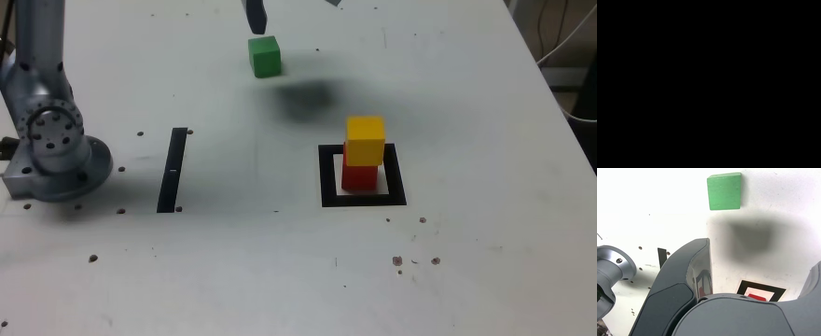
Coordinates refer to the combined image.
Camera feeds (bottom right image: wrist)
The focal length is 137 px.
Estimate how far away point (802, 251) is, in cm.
23.8
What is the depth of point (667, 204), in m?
0.23
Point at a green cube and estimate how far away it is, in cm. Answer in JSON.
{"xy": [724, 191], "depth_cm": 16.7}
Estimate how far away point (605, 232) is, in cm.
28.9
